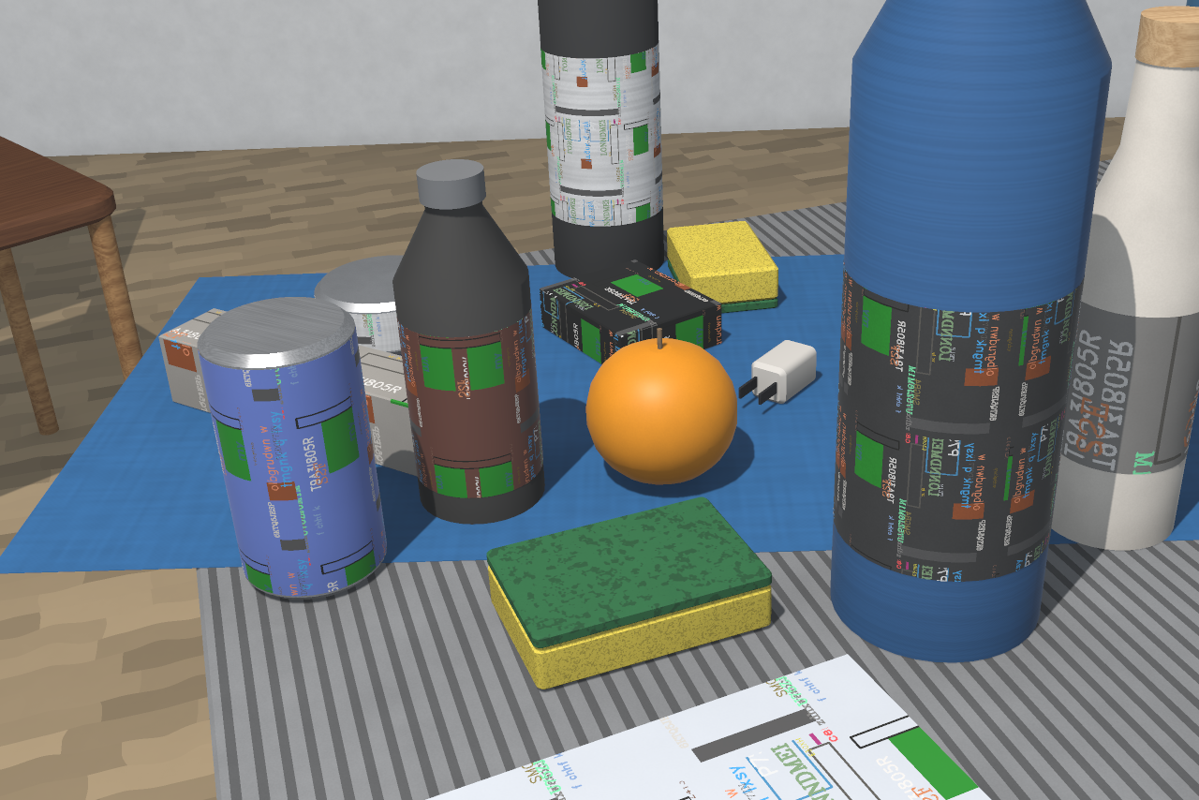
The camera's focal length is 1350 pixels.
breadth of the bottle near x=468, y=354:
0.061 meters
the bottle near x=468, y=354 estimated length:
0.173 meters
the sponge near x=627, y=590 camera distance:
0.553 meters
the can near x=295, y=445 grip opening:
0.064 meters
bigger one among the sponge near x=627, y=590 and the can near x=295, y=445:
the can
